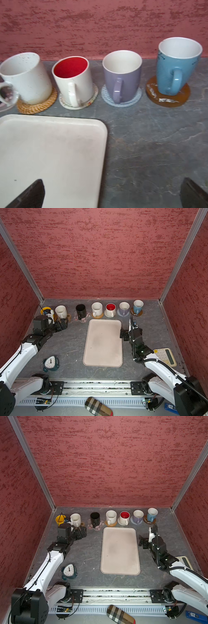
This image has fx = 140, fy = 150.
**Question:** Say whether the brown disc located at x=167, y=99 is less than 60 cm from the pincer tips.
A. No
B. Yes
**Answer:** B.

